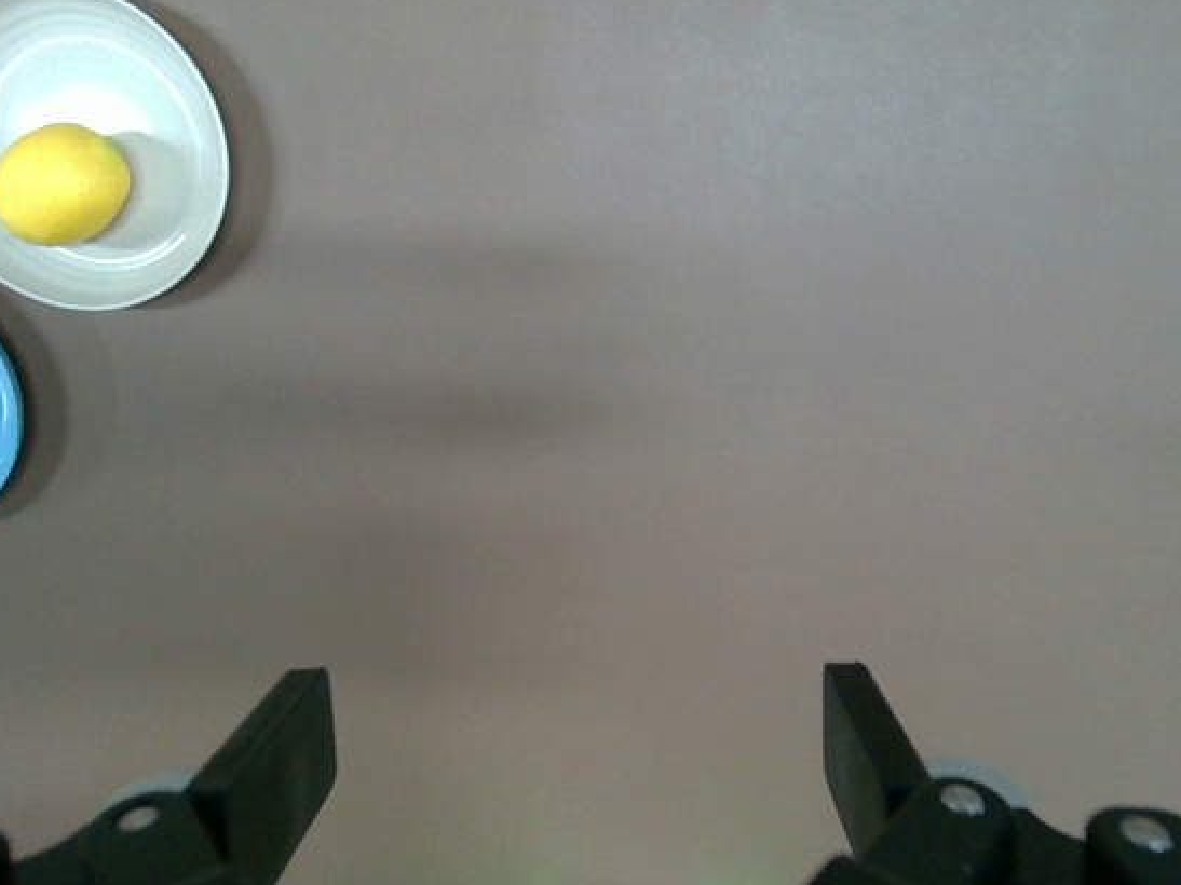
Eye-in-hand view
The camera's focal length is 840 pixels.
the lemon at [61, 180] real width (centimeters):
7.7
